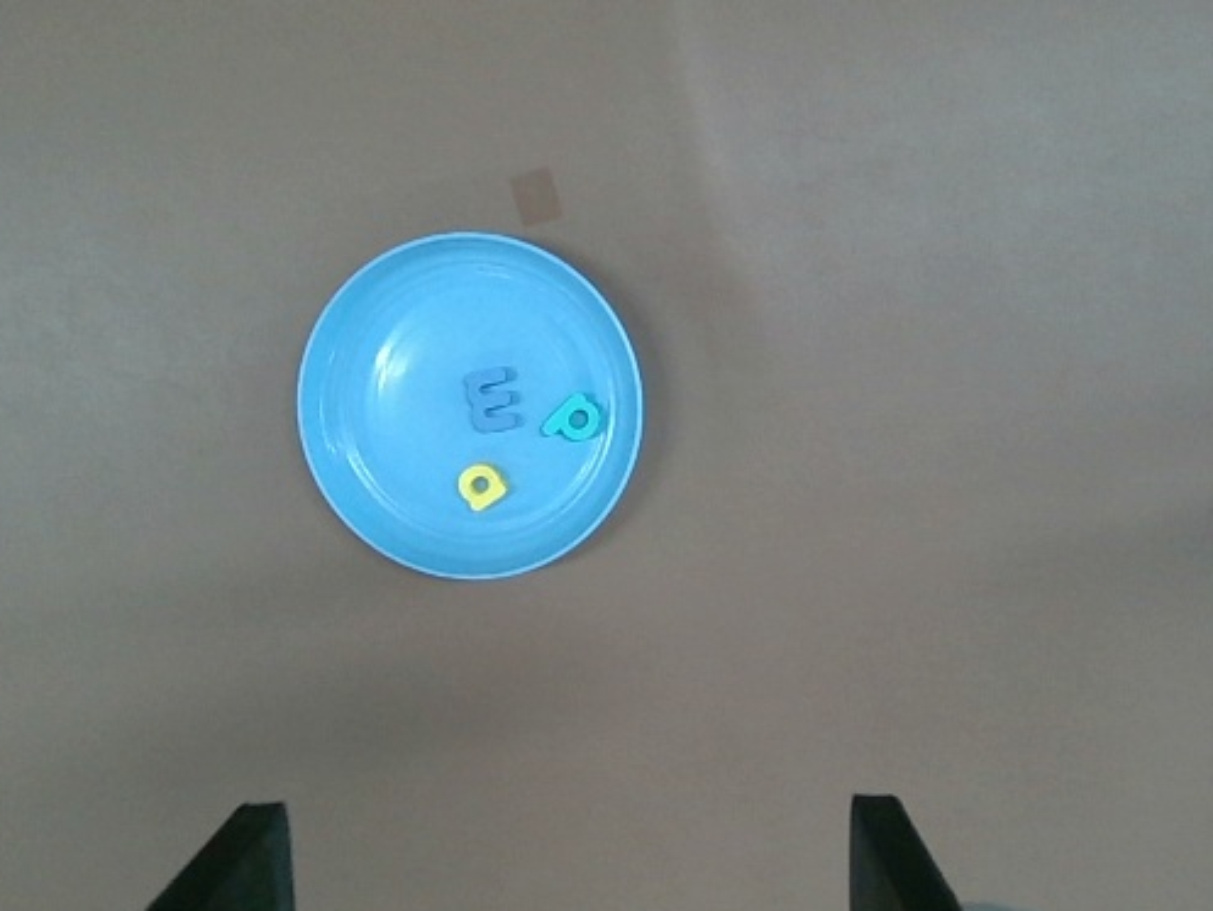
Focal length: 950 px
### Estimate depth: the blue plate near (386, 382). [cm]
~55.8 cm

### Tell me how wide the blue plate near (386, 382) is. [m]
~0.198 m

